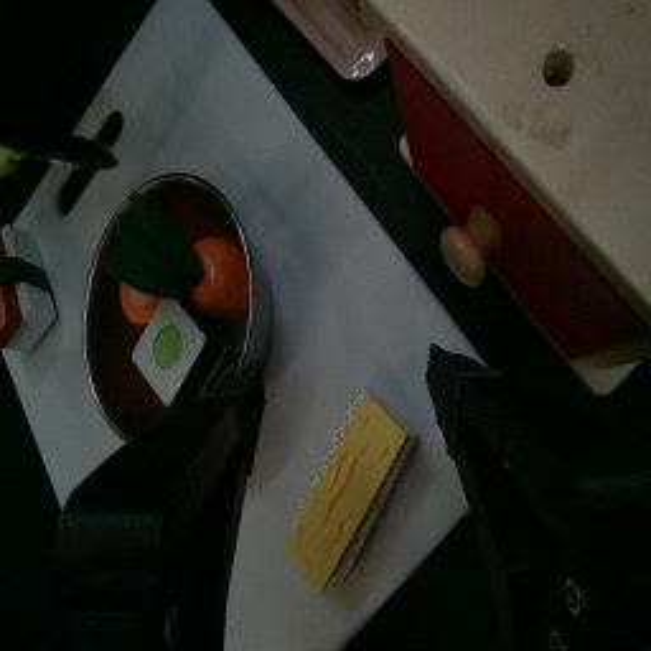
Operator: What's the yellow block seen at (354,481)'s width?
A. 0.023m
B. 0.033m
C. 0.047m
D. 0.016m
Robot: B
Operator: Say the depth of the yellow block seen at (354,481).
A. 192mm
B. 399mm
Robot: A
